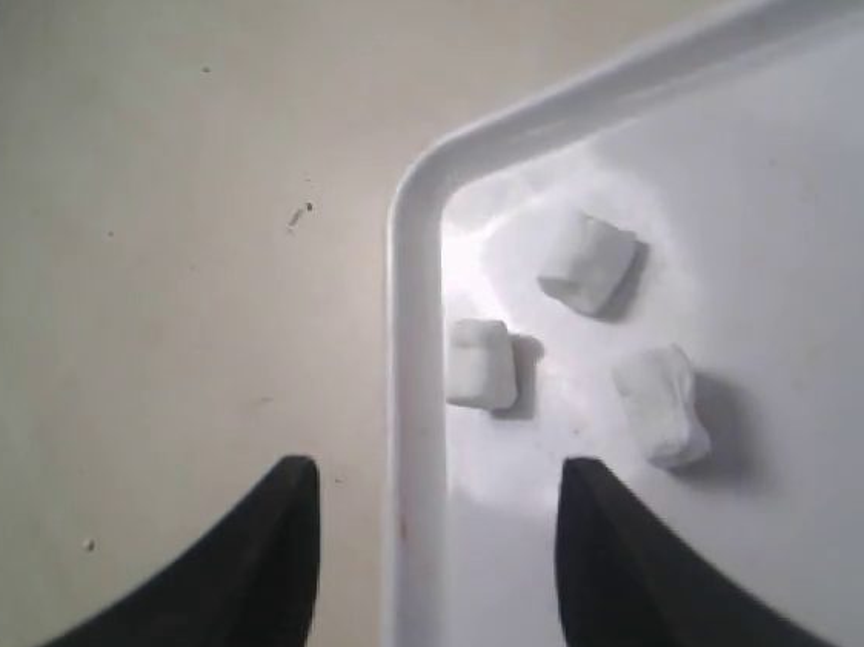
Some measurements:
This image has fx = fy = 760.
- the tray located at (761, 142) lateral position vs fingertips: Right 8.6 centimeters
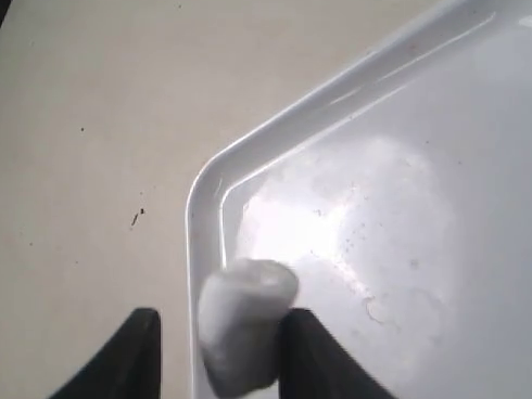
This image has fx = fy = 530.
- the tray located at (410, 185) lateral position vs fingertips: Right 6.8 centimeters
